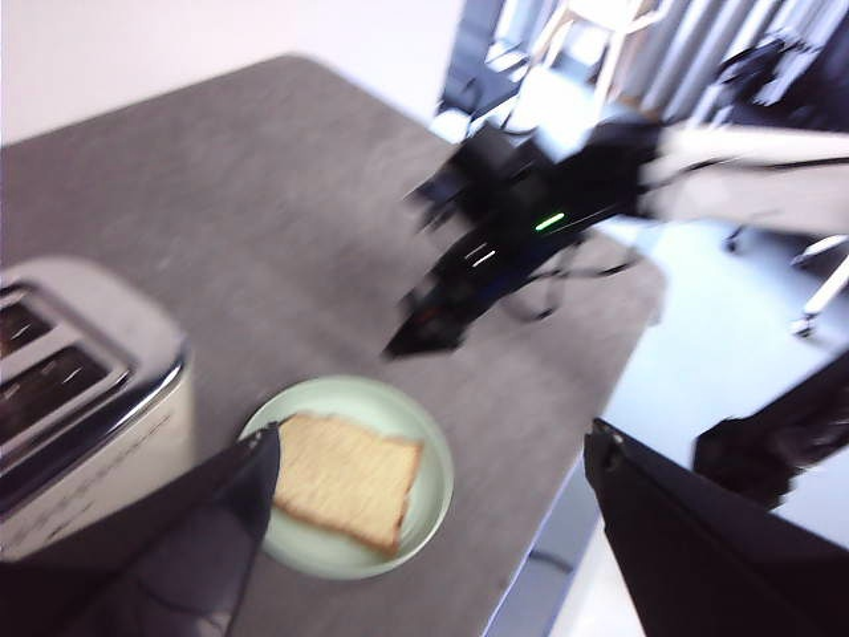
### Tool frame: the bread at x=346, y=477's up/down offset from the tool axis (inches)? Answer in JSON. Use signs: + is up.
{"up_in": -10.1}

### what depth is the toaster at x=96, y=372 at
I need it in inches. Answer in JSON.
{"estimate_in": 15.3}

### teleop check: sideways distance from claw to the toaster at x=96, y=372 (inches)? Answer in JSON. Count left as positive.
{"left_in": 8.5}

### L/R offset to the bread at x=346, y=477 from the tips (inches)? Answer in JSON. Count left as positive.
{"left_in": 3.1}

